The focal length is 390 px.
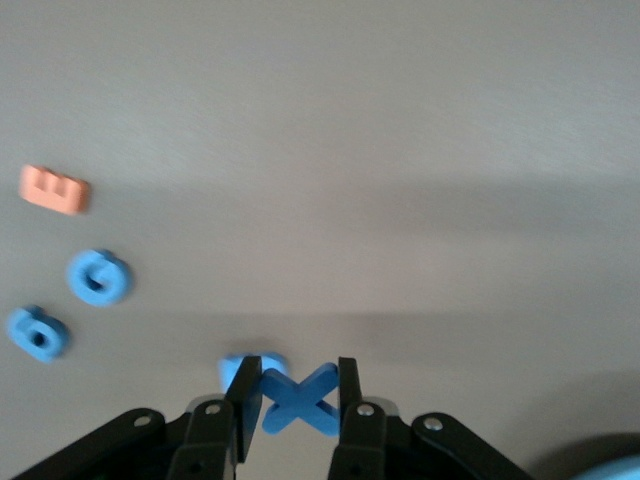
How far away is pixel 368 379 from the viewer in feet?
0.774

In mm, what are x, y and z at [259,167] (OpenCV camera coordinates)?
(-36, -43, 217)

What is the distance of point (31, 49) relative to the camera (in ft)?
0.699

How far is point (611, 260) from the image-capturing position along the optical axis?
0.217m

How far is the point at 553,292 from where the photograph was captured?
22.1 cm

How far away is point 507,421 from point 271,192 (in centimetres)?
19.9

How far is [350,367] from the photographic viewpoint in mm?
150

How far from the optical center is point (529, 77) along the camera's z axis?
203mm

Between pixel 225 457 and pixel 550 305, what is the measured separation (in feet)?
0.672

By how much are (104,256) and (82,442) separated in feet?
0.485

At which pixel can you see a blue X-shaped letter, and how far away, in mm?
[301,402], 154 mm

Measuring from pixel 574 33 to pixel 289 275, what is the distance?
19.8 cm

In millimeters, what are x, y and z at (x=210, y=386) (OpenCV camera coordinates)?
(-71, 89, 242)

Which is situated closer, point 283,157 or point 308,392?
point 308,392

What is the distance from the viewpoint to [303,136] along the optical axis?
0.213 metres

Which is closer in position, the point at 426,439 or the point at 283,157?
the point at 426,439

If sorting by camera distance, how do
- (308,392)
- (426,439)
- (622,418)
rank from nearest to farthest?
1. (426,439)
2. (308,392)
3. (622,418)

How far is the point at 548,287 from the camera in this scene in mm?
221
